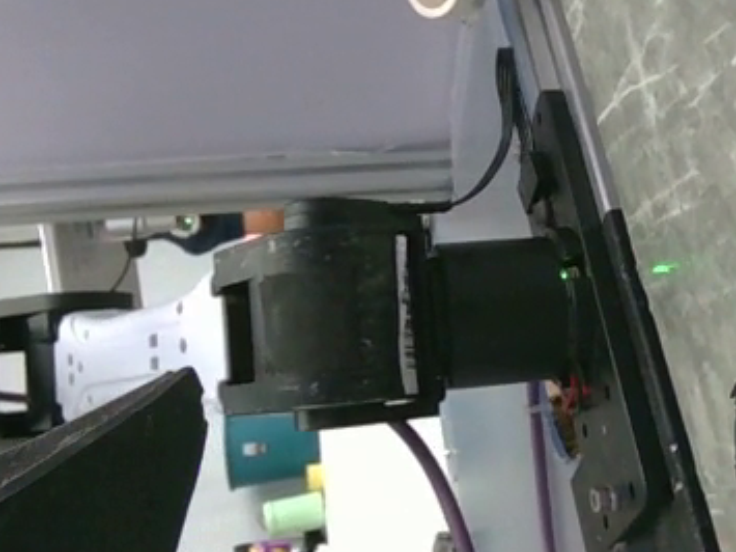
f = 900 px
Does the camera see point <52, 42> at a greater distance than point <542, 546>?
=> yep
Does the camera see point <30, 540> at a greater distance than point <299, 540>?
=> nope
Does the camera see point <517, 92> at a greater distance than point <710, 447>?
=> yep
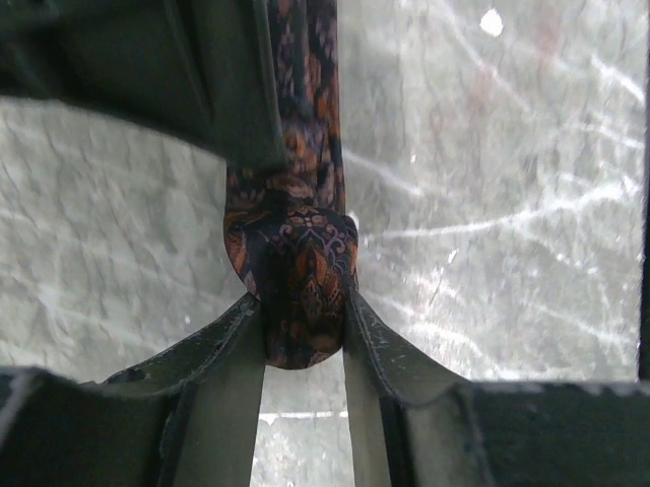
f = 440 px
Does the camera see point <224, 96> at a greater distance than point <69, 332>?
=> nope
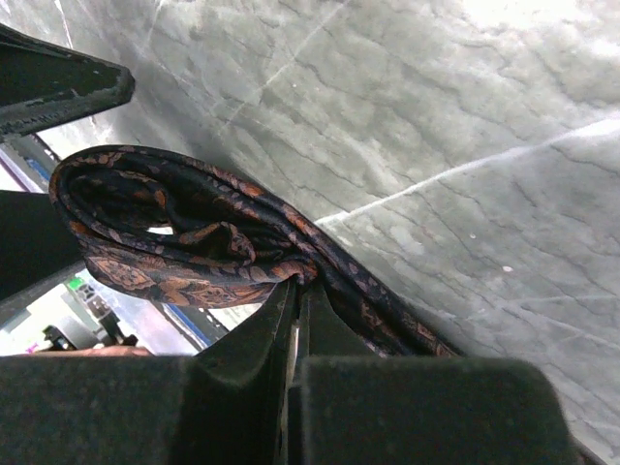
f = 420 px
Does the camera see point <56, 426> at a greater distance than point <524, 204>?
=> nope
